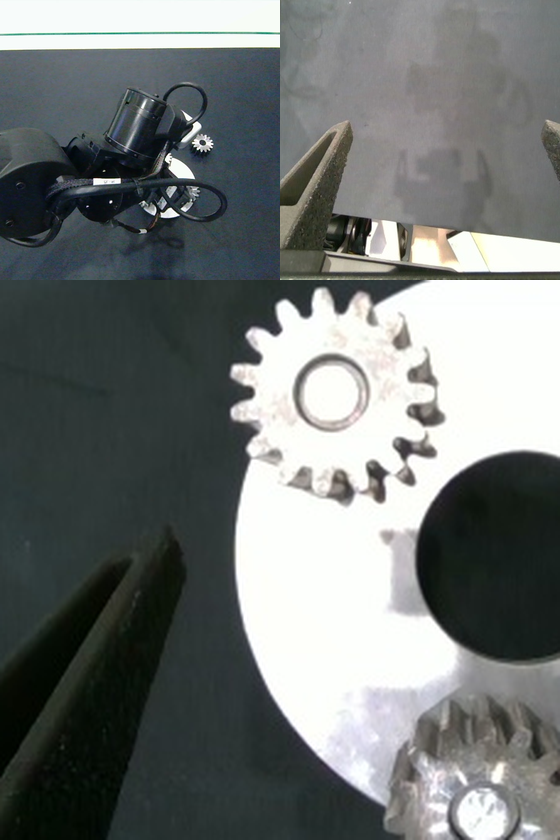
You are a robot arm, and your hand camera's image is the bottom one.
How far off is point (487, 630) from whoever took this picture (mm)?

190 millimetres

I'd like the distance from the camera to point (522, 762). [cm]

15.7 centimetres

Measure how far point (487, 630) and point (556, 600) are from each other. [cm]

1.8 centimetres

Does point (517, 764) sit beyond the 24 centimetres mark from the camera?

No

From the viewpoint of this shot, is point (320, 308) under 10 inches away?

Yes

